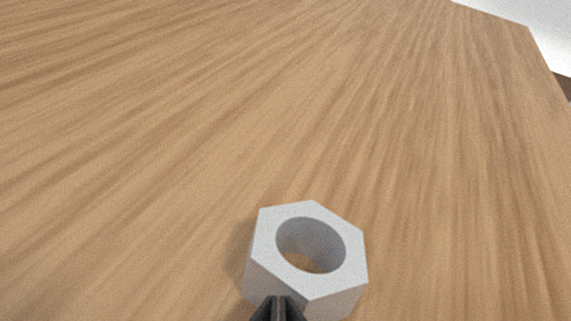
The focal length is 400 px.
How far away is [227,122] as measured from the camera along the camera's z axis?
218 millimetres

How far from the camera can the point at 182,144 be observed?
194mm

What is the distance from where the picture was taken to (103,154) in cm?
17.6

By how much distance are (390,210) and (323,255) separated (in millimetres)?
55

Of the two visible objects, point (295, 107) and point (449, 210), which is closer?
point (449, 210)

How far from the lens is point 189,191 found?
17.0 cm

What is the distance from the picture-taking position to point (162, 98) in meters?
0.223

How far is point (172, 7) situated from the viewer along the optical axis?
13.28 inches

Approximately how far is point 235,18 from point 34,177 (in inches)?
9.55

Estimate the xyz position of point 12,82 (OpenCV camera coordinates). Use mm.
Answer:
(-138, -39, 202)

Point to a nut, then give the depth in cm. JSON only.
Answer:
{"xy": [313, 242], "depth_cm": 15.2}

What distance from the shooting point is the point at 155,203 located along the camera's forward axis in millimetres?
160

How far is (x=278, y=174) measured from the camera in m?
0.193

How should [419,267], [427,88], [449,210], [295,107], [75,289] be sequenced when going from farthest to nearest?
1. [427,88]
2. [295,107]
3. [449,210]
4. [419,267]
5. [75,289]

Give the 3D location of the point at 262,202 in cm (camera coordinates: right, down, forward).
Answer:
(-1.0, 1.9, 17.5)

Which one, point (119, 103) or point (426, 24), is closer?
point (119, 103)

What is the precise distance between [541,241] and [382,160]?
0.288 ft

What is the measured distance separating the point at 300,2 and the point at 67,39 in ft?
0.867
